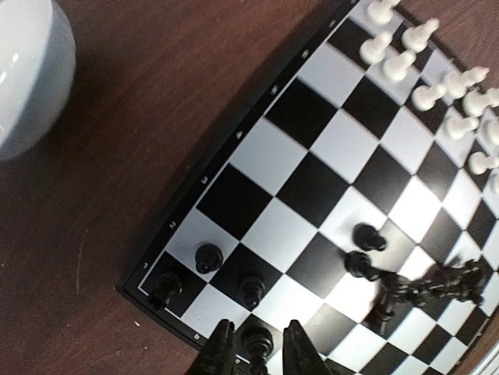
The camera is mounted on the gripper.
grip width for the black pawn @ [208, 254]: 15 mm.
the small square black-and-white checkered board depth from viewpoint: 144 mm.
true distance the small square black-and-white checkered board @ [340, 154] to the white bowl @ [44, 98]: 173 mm.
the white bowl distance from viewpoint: 106 mm.
